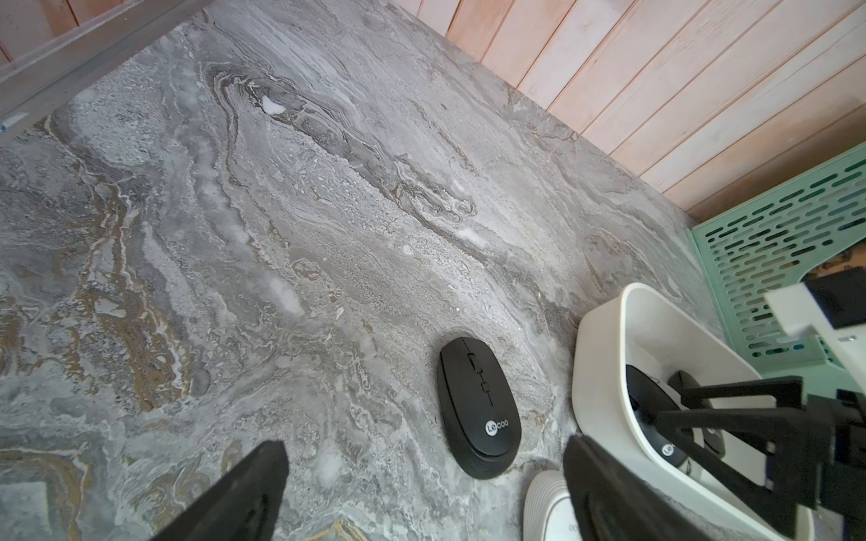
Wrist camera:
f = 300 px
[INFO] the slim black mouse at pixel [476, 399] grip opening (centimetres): 6
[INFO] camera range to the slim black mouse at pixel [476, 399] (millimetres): 219
